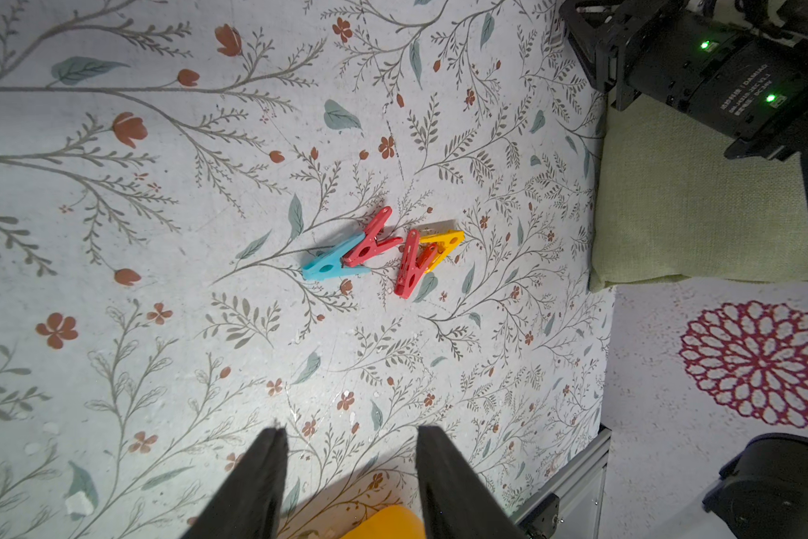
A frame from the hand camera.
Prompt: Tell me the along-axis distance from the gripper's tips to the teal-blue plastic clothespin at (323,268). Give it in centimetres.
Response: about 14.6 cm

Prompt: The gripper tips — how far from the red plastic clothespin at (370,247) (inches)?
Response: about 6.5 in

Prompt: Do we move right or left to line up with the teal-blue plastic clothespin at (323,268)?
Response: left

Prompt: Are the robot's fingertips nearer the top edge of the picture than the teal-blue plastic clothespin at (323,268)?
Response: no

